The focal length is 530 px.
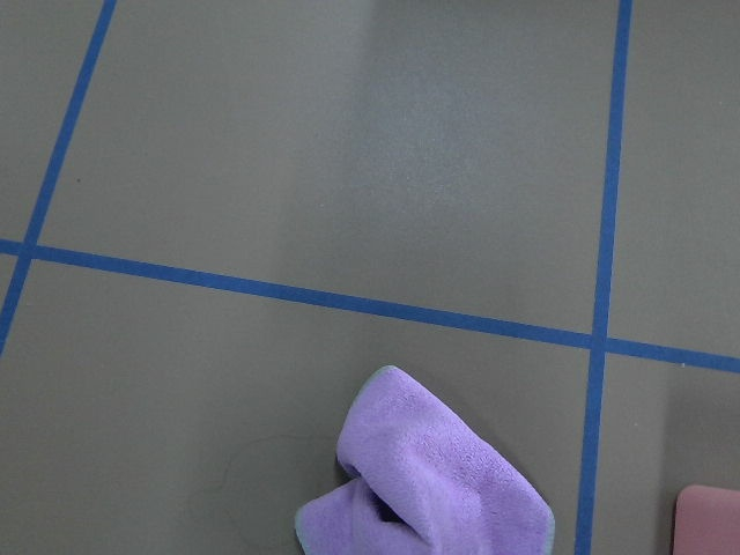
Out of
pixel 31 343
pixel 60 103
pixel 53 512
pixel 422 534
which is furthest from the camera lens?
pixel 60 103

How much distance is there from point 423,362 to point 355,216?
0.112 meters

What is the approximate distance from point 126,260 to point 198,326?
70 mm

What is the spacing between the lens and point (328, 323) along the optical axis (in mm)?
362

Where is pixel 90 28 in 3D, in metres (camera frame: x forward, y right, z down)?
(0.413, -0.217, -0.192)

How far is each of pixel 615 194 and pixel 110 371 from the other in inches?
14.51

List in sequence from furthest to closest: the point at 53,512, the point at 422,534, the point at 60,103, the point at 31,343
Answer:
the point at 60,103, the point at 31,343, the point at 53,512, the point at 422,534

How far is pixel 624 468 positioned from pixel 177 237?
0.335 meters

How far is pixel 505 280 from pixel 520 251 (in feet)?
0.077

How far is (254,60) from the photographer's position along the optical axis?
1.330ft

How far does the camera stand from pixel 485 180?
38.3 cm

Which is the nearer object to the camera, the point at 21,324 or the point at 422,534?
the point at 422,534

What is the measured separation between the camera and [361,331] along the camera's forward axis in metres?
0.361

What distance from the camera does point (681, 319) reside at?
0.360 m

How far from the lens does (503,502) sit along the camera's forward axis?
32.1 centimetres

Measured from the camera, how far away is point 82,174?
15.21 inches

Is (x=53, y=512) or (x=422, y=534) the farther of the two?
(x=53, y=512)

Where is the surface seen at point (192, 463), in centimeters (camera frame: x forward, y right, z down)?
(34.3, -11.5, 12.0)

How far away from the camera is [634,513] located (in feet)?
1.097

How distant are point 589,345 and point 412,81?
0.228 metres

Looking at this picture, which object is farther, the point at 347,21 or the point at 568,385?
the point at 347,21

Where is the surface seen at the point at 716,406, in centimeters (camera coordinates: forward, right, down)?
(34.8, 22.5, 8.5)

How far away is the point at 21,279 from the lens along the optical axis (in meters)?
0.370
